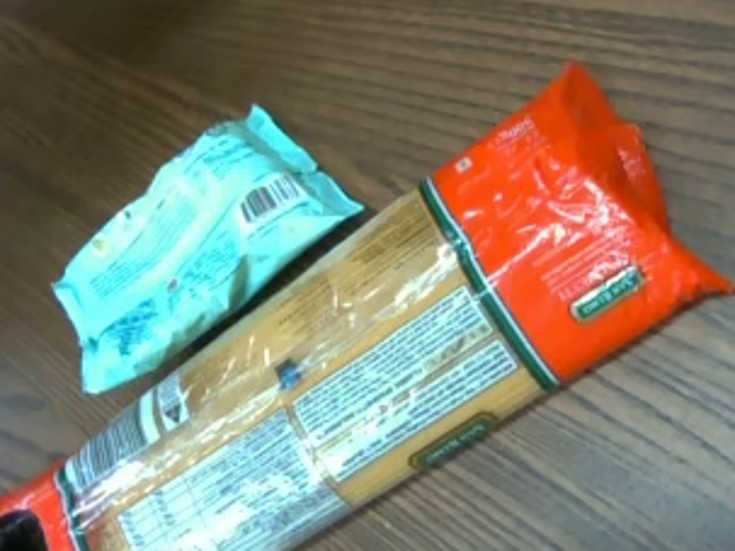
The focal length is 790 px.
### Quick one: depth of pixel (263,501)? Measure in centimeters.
about 28 cm

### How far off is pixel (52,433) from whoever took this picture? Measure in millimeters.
about 377 mm

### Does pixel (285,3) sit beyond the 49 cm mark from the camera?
no

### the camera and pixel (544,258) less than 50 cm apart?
yes

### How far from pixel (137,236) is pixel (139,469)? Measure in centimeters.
about 10 cm

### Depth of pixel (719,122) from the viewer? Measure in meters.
about 0.26 m

